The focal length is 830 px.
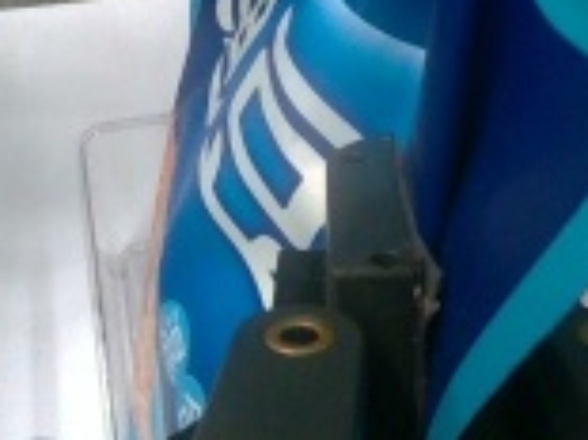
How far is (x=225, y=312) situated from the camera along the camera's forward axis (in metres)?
0.16

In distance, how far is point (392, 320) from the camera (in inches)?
3.08

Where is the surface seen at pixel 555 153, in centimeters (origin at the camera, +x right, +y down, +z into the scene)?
(2.0, -0.5, 6.1)

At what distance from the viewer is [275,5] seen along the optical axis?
5.65 inches

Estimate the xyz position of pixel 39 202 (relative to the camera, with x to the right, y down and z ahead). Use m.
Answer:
(-0.118, -0.009, 0.390)

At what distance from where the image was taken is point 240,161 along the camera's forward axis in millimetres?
155

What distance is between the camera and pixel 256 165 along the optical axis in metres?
0.15

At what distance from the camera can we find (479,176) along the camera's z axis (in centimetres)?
7.4

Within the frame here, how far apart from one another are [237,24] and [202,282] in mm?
53

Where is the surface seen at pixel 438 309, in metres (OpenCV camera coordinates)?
(0.014, 0.009, 0.082)

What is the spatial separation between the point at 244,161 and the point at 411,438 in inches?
3.14

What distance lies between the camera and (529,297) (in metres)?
0.07

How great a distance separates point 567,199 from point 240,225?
10.3 cm

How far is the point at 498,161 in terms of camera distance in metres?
0.07

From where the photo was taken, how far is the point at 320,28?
0.12 metres

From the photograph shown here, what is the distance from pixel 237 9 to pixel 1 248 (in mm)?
247
